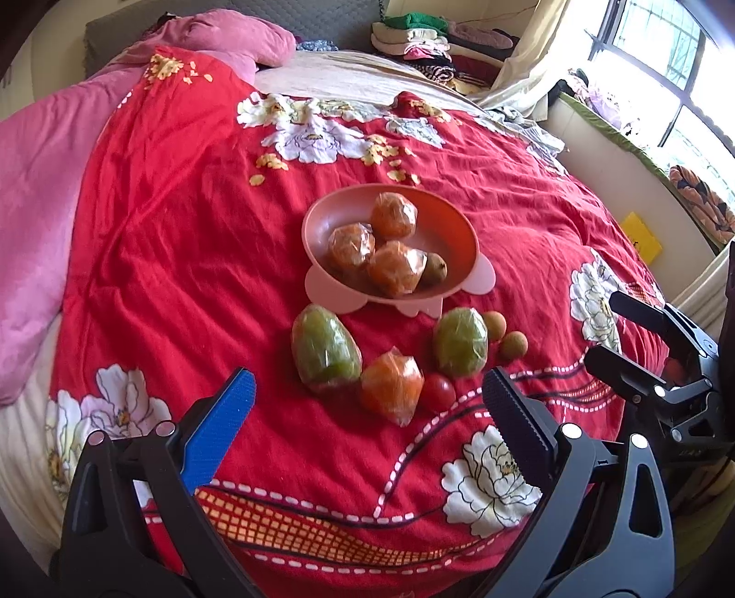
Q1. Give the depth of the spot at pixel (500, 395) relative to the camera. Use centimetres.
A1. 9.2 cm or so.

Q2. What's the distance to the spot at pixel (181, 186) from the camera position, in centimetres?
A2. Close to 25.3 cm.

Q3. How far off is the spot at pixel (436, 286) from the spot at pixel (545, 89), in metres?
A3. About 1.940 m apart.

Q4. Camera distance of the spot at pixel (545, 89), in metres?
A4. Close to 1.176 m.

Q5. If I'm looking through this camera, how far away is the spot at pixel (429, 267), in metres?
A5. That's 0.224 m.

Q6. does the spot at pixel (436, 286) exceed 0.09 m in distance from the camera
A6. yep

